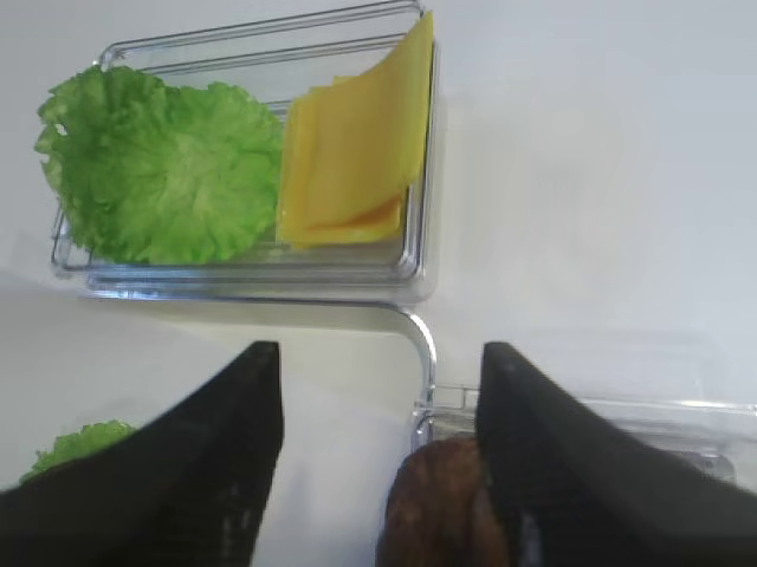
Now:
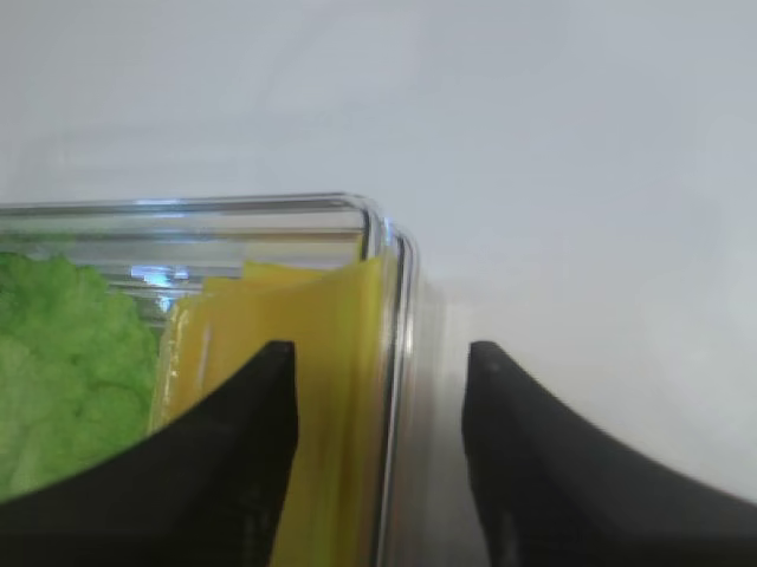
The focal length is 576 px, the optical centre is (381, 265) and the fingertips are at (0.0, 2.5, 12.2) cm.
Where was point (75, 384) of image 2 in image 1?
[229, 152]
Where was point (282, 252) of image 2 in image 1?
[359, 62]
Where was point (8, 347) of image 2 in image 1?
[181, 138]
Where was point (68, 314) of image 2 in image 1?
[222, 115]
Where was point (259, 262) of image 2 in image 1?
[343, 74]
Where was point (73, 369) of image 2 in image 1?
[228, 144]
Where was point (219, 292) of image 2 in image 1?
[320, 92]
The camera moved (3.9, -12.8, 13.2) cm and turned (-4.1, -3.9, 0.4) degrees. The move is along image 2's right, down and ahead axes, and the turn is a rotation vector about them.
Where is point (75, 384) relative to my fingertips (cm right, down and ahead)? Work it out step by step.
Same point in image 1: (229, 152)
Lens distortion: small
With the camera's turn undone = (229, 152) rotated by (4.1, 3.9, -0.4) degrees = (267, 112)
Disparity in y = 112 − 384 = -272 px
Pixels from centre = 112 − 265 = -153 px
Depth = (focal length × move down − pixels from centre × move ahead) ÷ disparity = (576 × (-12.8) − (-153) × 13.2) ÷ (-272) = (-7372.8 − (-2019.6)) ÷ (-272) = -5353.2 ÷ (-272) = 19.7 cm
Right of the camera = (x − centre x) × depth ÷ focal length = (75 − 381) × 19.7 ÷ 576 = -10.5 cm
Down from the camera = (y − centre y) × depth ÷ focal length = (384 − 265) × 19.7 ÷ 576 = 4.1 cm
From the fingertips = (right, down, depth) − fingertips = (-10.5, 4.1, 19.7) − (0.0, 2.5, 12.2) = (-10.5, 1.6, 7.5) cm
Between the fingers? no
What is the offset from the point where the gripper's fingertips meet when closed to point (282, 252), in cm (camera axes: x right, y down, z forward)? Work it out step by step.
Same point in image 1: (359, 62)
Lens distortion: small
With the camera's turn undone = (359, 62) rotated by (4.1, 3.9, -0.4) degrees = (397, 14)
Disparity in y = 14 − 252 = -238 px
Pixels from centre = 14 − 265 = -251 px
Depth = (focal length × move down − pixels from centre × move ahead) ÷ disparity = (576 × (-12.8) − (-251) × 13.2) ÷ (-238) = (-7372.8 − (-3313.2)) ÷ (-238) = -4059.6 ÷ (-238) = 17.1 cm
Right of the camera = (x − centre x) × depth ÷ focal length = (282 − 381) × 17.1 ÷ 576 = -2.9 cm
Down from the camera = (y − centre y) × depth ÷ focal length = (252 − 265) × 17.1 ÷ 576 = -0.4 cm
From the fingertips = (right, down, depth) − fingertips = (-2.9, -0.4, 17.1) − (0.0, 2.5, 12.2) = (-2.9, -2.9, 4.9) cm
Between the fingers? no
